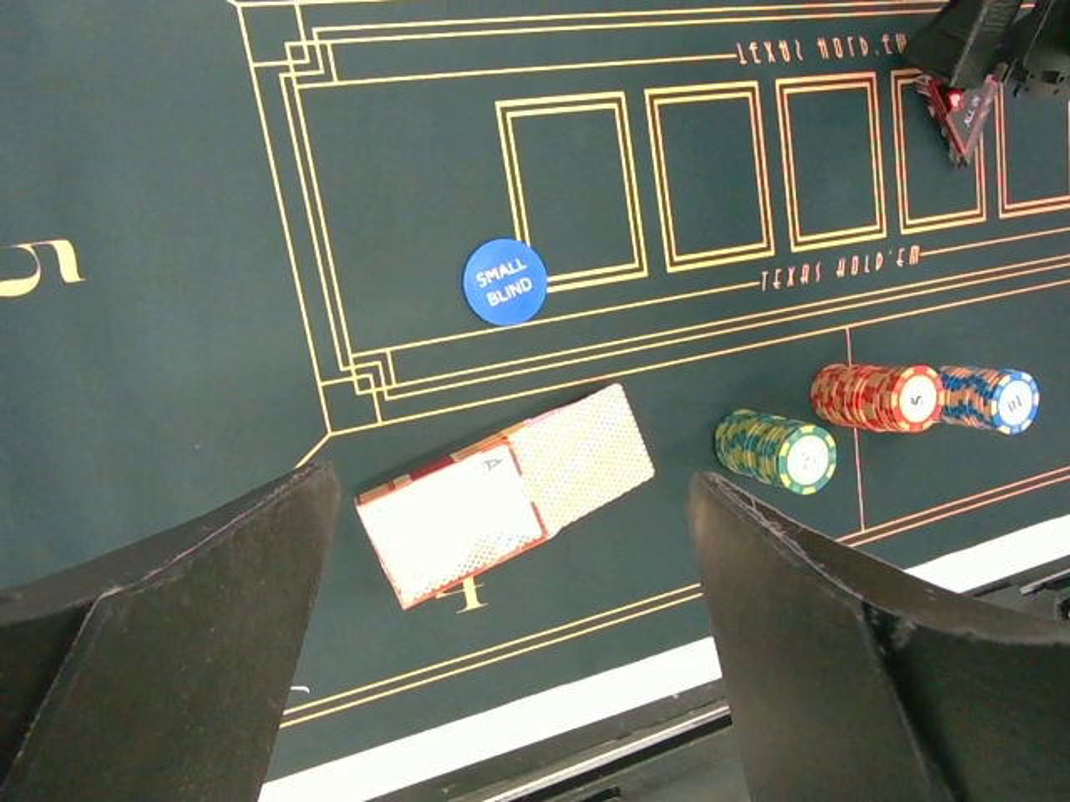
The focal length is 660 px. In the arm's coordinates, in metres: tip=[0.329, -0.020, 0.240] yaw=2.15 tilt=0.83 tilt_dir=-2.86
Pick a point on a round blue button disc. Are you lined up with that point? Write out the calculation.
Round blue button disc: pixel (507, 279)
Going straight down, the gripper lands at: (405, 399)
Error right in the picture: about 0.057 m
Error up in the picture: about 0.068 m
Picture right, in the arm's axes = (cos(yaw), sin(yaw)) = (cos(2.15), sin(2.15)) = (-0.547, 0.837)
Picture up, in the arm's axes = (-sin(yaw), cos(yaw)) = (-0.837, -0.547)
Move = error right * picture right + error up * picture up = 0.057 * (-0.547, 0.837) + 0.068 * (-0.837, -0.547) = (-0.088, 0.011) m
Target = tip + move = (0.329, -0.020) + (-0.088, 0.011) = (0.241, -0.009) m
Distance to move = sqrt((-0.088)^2 + 0.011^2) = 0.089 m
Lined up (within 0.02 m)? 0.089 >= 0.02, so no
